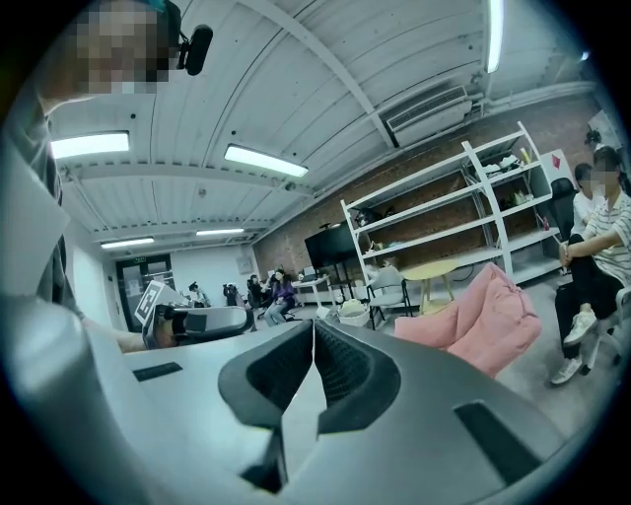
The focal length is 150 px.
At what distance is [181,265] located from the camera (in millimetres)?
3833

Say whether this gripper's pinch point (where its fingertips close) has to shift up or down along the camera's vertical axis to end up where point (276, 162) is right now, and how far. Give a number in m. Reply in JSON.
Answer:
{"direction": "up", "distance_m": 1.154}

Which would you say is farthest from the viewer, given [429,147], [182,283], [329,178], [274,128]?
[182,283]

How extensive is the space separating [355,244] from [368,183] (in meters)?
1.313

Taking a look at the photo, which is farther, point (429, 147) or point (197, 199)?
point (197, 199)

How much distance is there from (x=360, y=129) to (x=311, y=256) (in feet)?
8.408

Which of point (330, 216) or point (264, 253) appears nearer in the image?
point (330, 216)

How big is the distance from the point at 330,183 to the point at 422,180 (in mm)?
1831

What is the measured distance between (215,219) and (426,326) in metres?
4.388

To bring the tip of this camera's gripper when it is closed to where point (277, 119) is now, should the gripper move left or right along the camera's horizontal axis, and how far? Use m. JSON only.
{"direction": "left", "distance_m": 0.443}

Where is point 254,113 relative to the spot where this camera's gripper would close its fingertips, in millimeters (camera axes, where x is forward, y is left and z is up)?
(1172, 666, 1563)

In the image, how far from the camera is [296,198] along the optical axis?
12.497ft

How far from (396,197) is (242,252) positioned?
537.0 cm

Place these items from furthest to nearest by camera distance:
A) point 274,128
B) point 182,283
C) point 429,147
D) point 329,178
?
point 182,283
point 329,178
point 429,147
point 274,128

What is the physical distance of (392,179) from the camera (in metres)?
2.403

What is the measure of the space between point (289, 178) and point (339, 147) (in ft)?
3.533

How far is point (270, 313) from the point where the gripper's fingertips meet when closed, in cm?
290.0

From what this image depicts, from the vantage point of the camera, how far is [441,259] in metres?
2.032

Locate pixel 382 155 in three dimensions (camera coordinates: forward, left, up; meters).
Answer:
(2.329, -1.221, 1.683)

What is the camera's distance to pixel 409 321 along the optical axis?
81.7 centimetres

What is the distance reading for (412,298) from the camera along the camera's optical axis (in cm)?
200.8

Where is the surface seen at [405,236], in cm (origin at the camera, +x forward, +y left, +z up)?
(239.1, -159.8, 20.8)

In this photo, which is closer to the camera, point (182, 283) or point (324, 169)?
point (324, 169)

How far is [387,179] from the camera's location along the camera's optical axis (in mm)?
2460

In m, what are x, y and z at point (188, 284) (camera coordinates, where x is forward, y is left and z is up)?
(3.829, 3.964, -1.151)

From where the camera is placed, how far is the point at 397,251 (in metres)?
2.518

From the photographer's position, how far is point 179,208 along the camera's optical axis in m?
2.356
